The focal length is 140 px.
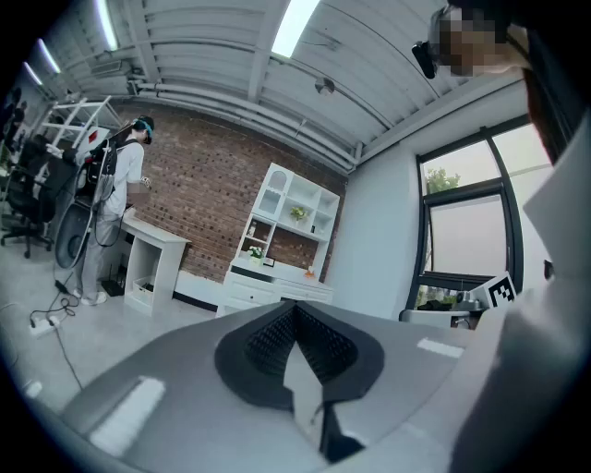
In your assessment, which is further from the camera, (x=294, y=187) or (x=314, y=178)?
(x=314, y=178)

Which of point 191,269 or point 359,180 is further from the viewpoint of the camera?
point 359,180

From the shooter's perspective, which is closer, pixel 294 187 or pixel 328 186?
pixel 294 187

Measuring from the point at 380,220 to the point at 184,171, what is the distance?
2523 mm

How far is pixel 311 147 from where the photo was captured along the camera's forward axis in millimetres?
1916

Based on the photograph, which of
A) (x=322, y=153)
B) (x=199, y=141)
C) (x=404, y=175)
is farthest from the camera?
(x=322, y=153)

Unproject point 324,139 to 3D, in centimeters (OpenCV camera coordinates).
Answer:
(39.8, -130.1, 166.4)

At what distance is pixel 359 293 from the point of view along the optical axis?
4.634 ft

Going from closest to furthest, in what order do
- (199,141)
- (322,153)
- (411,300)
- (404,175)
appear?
(411,300)
(404,175)
(199,141)
(322,153)

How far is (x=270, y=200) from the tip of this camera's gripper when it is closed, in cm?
151.6

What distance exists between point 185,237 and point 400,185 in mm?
2617

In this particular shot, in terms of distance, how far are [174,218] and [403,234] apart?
2547 millimetres

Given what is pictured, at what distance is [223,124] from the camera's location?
1612 millimetres

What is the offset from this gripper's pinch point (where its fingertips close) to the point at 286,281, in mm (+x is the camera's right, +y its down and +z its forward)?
(-81, 346, 1043)

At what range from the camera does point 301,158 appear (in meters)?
2.045

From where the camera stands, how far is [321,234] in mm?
1869

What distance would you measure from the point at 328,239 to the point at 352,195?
3.141 feet

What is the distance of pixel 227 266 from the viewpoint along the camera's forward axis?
62.74 inches

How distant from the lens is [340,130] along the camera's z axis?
1.820 m

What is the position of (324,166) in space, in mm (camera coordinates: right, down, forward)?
(493, -1144, 2191)

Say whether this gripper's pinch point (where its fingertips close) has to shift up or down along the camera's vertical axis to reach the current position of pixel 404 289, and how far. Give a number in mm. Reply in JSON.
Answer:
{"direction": "down", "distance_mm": 471}

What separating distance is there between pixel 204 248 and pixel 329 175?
2154 millimetres

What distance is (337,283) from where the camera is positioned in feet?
5.848

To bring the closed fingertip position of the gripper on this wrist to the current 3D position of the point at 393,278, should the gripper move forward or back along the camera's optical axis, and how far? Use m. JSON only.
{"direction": "forward", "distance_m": 1.023}

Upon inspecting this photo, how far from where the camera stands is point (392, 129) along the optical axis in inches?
55.29

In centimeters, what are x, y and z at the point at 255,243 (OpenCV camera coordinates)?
(-50.6, 11.3, 172.9)

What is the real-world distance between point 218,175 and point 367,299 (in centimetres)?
228.8
